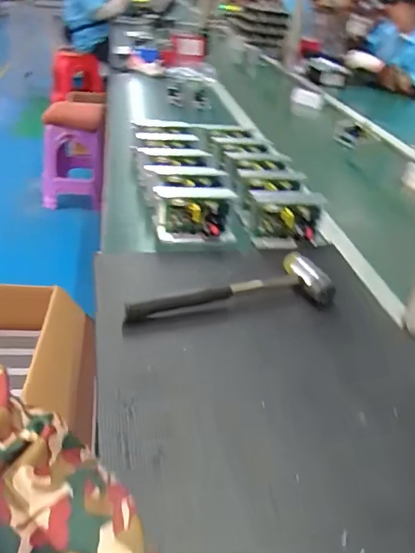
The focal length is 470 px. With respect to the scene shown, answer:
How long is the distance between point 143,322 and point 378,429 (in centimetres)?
30.1

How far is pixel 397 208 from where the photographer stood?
116.3 centimetres

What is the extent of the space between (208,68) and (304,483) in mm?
1894

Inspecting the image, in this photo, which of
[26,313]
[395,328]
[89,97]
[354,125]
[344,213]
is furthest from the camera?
[89,97]

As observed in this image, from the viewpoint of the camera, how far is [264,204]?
2.579 feet

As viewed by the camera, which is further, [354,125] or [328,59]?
[328,59]

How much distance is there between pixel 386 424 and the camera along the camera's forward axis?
1.693ft

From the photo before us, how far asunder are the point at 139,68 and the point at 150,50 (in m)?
0.151

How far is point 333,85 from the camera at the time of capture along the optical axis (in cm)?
209.8

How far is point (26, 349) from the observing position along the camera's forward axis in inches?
34.06

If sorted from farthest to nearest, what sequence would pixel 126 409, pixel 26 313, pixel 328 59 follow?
pixel 328 59 → pixel 26 313 → pixel 126 409

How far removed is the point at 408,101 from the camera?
6.802 ft

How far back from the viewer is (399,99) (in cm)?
207.0

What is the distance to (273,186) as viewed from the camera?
0.869 meters

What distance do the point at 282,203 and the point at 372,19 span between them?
6.433 ft

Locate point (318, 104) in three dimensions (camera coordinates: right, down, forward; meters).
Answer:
(0.406, -0.631, 1.698)

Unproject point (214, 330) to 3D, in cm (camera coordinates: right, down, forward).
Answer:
(1.0, 7.0, 61.3)

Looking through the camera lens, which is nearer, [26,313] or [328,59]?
[26,313]

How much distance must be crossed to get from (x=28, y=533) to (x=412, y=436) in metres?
0.398

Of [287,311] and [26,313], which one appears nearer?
[287,311]

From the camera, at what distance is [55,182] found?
233.4 centimetres

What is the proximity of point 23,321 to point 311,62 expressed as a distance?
1.835 meters

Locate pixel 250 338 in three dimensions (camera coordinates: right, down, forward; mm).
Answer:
(56, 80, 605)
